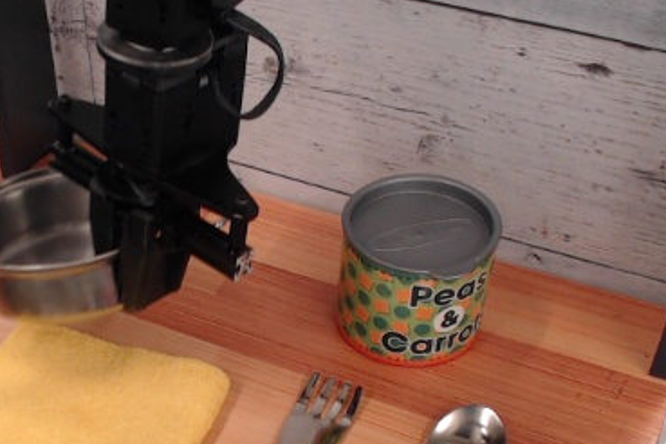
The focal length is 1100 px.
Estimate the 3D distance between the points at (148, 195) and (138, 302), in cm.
4.3
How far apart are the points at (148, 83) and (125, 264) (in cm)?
8.9
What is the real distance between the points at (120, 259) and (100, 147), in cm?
4.9
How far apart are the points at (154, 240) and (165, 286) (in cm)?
3.9
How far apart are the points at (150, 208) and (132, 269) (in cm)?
2.9
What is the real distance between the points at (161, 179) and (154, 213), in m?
0.015
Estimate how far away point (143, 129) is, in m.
0.384
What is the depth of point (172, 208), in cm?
40.2
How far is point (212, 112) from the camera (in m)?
0.398
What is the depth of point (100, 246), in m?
0.429
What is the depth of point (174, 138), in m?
0.389
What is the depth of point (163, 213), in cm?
40.0
